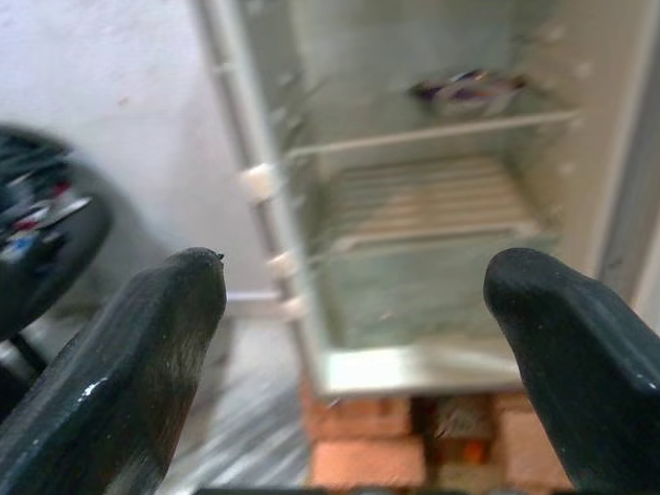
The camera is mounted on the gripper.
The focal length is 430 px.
Of the spot at (310, 260) and the spot at (323, 429), nearest the camera position is the spot at (310, 260).
Comparing how far the spot at (132, 312) and the spot at (14, 261) are from the camera, the farther is the spot at (14, 261).
For the spot at (157, 481) versus the spot at (343, 457), the deeper object is the spot at (343, 457).
Relative to the camera, the spot at (487, 176) sits at a depth of 30.1 inches.
